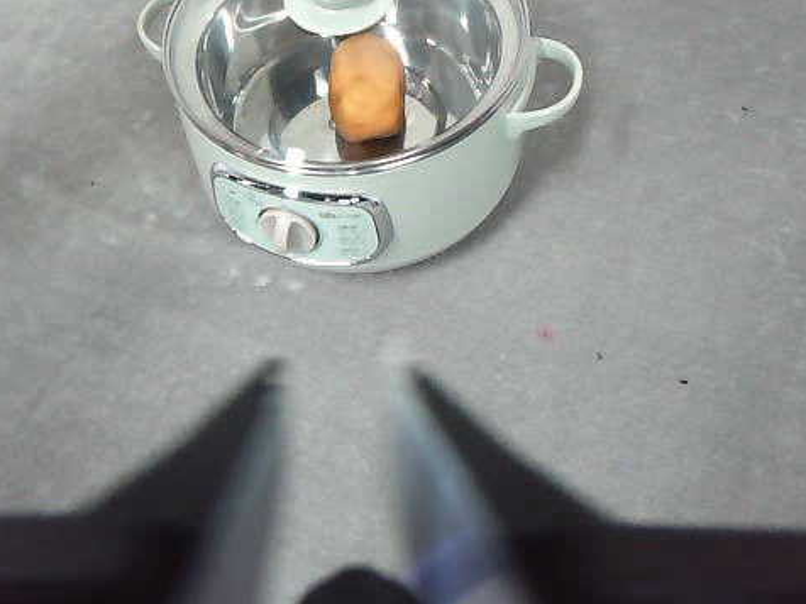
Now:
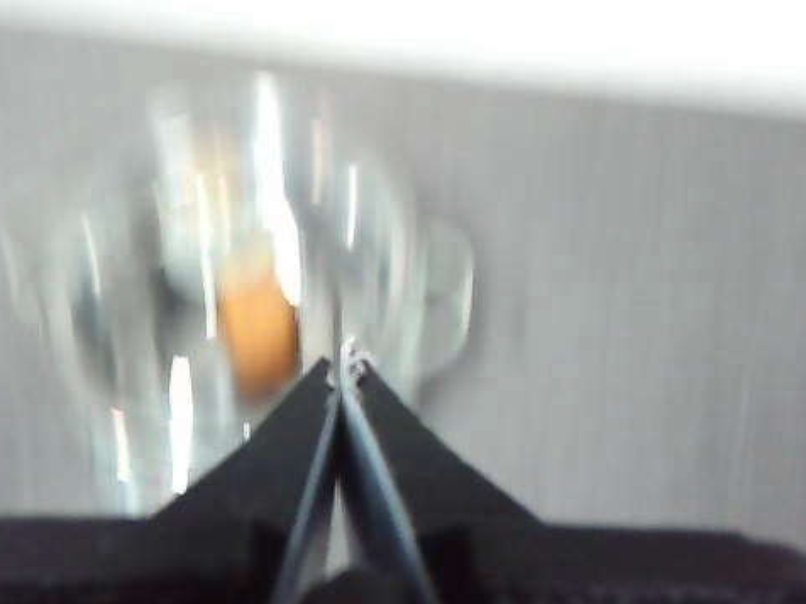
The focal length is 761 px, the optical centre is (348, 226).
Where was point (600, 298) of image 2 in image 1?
[712, 117]
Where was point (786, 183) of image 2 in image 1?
out of view
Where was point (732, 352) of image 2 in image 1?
out of view
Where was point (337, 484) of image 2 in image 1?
on the gripper
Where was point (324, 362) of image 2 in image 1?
on the gripper
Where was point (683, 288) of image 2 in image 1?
[802, 112]
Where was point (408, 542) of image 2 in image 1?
on the gripper
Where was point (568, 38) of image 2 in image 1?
out of view
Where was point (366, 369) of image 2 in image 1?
on the gripper
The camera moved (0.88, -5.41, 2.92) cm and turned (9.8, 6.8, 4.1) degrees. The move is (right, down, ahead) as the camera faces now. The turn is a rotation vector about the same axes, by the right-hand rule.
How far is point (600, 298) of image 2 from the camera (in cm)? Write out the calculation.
In image 1: (712, 117)
Lens distortion: small
Corrected for the turn = (712, 117) rotated by (-9.8, -6.8, -4.1) degrees = (599, 229)
Disparity in y = 229 - 298 = -69 px
Pixels from centre = 229 - 226 = 3 px
Depth = (focal length × move down - pixels from centre × move ahead) / disparity = (761 × (-5.41) - 3 × 2.92) / (-69) = (-4117.01 - 8.76) / (-69) = -4125.77 / (-69) = 59.8 cm
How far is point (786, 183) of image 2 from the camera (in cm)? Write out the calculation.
In image 1: out of view, so can't triangulate
Estimated depth ≈ 67.3 cm
